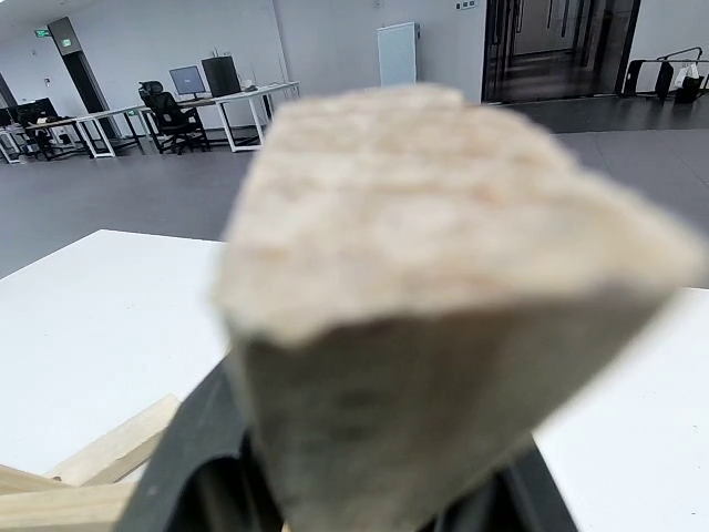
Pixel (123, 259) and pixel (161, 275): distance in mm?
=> about 110 millimeters
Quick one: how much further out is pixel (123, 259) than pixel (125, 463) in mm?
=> about 279 millimeters
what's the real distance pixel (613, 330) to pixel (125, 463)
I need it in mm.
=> about 300 millimeters
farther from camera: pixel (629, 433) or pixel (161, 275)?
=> pixel (161, 275)
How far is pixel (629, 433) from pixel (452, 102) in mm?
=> about 247 millimeters
